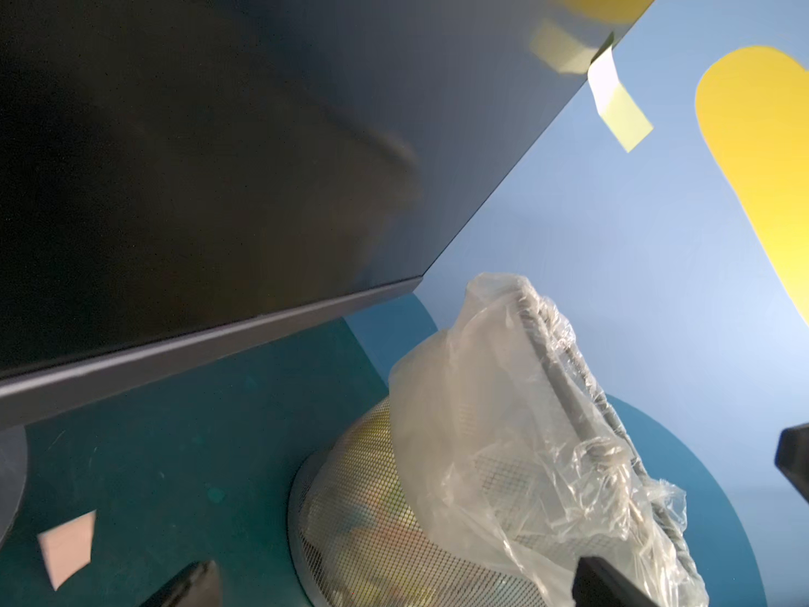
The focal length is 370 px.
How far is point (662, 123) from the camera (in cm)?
44.0
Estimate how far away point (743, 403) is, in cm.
48.7
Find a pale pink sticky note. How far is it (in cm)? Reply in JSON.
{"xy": [65, 543], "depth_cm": 21.2}
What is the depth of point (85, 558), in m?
0.216
